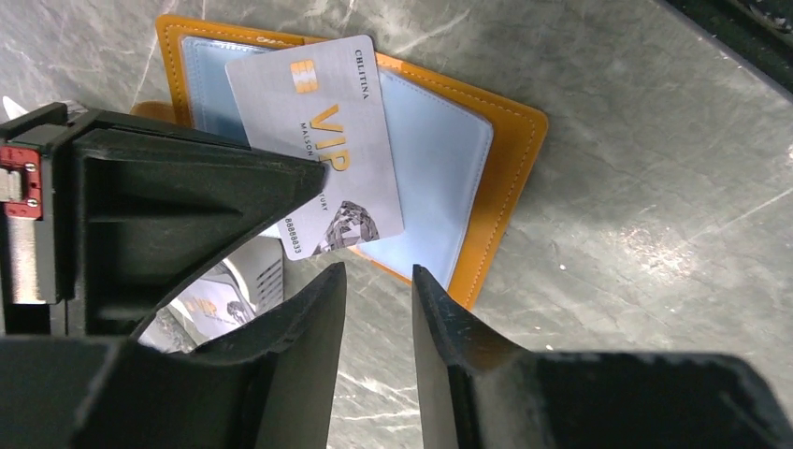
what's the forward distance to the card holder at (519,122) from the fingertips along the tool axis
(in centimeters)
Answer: The card holder at (519,122) is 3.5 cm ahead.
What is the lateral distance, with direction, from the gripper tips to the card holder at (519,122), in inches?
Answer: It's 1.9 in right.
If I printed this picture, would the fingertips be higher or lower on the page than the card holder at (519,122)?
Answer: The fingertips are lower in the picture.
